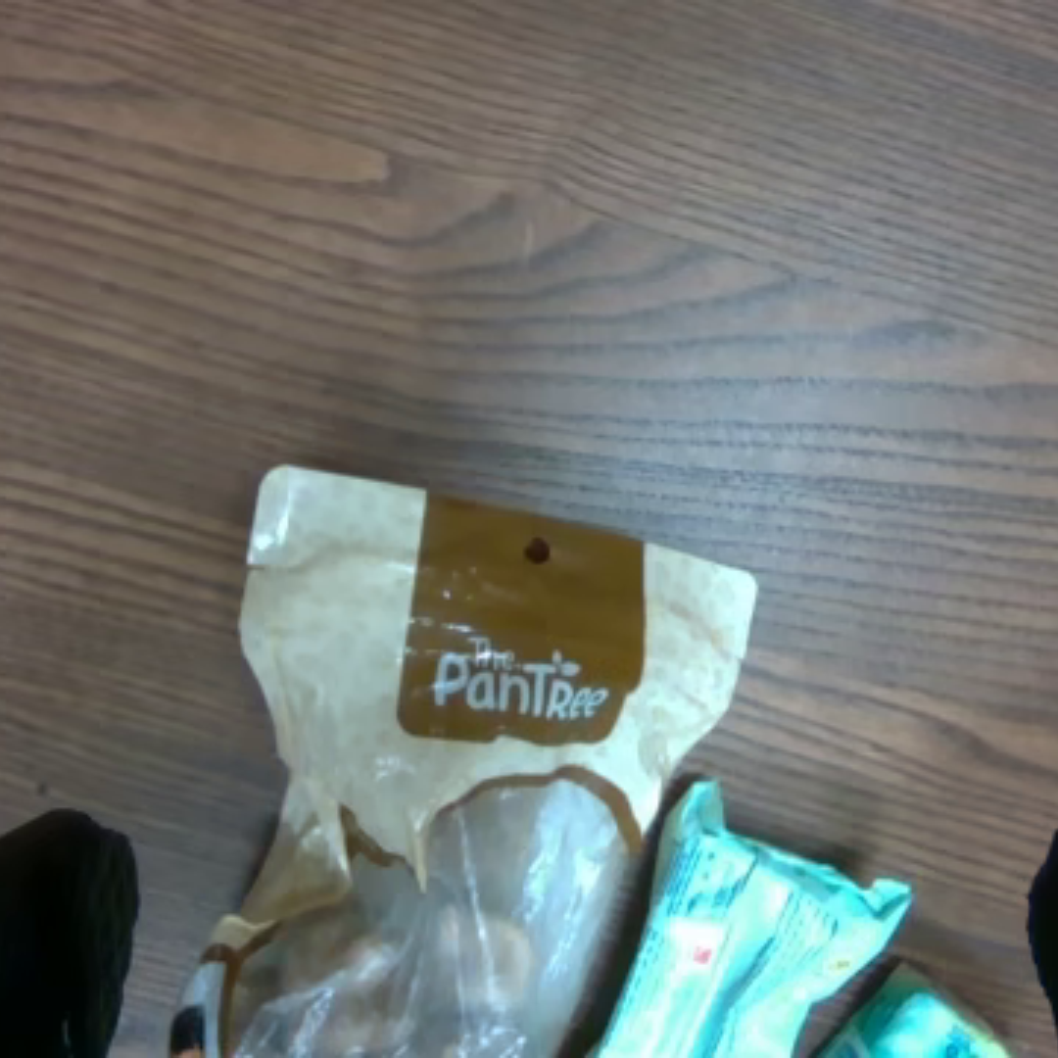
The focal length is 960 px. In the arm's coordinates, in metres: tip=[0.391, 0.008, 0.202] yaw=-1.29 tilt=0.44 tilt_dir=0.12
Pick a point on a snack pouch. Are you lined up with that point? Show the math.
Snack pouch: pixel (495, 648)
Where the gripper would land: (525, 647)
Error right in the image: about -0.008 m
Error up in the image: about 0.000 m
Image right, in the arm's axes = (cos(yaw), sin(yaw)) = (cos(-1.29), sin(-1.29)) = (0.277, -0.961)
Image up, in the arm's axes = (-sin(yaw), cos(yaw)) = (0.961, 0.277)
Move = error right * image right + error up * image up = -0.008 * (0.277, -0.961) + 0.000 * (0.961, 0.277) = (-0.002, 0.008) m
Target = tip + move = (0.391, 0.008) + (-0.002, 0.008) = (0.389, 0.016) m
Length of the move = sqrt((-0.002)^2 + 0.008^2) = 0.008 m
Lined up (within 0.02 m)? 0.008 < 0.02, so yes
